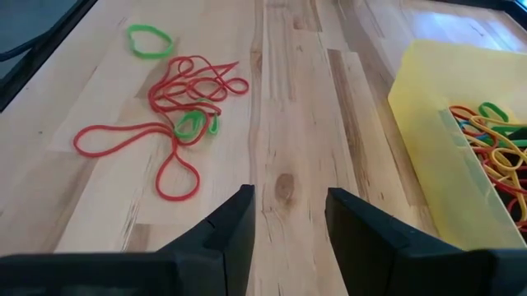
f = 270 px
The axial distance from the jaws to the translucent yellow bin at (453, 74) is 221 millimeters.
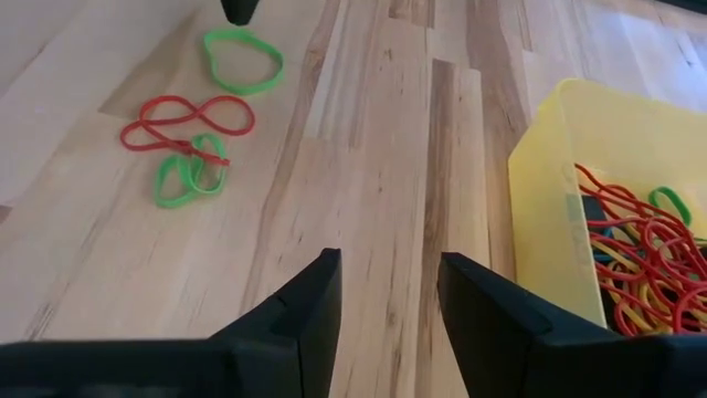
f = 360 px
The axial distance from the jaws to the translucent yellow bin at (614, 132) is 155 millimeters.
